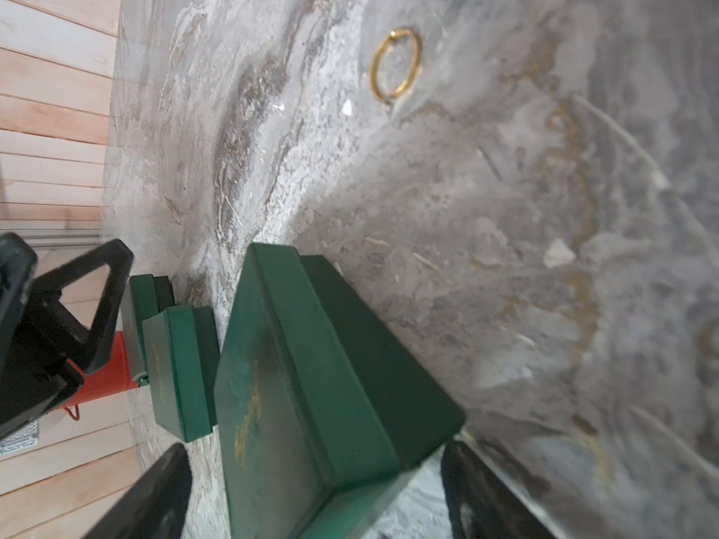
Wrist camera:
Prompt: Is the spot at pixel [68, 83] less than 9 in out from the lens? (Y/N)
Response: N.

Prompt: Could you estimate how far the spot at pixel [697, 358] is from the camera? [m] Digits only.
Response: 0.074

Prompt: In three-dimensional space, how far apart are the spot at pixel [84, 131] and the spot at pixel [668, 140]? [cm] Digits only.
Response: 70.2

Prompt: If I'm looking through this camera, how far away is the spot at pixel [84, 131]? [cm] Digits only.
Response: 50.6

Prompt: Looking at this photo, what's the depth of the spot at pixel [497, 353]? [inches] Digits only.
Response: 3.9

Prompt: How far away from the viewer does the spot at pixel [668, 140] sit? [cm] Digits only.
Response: 7.4

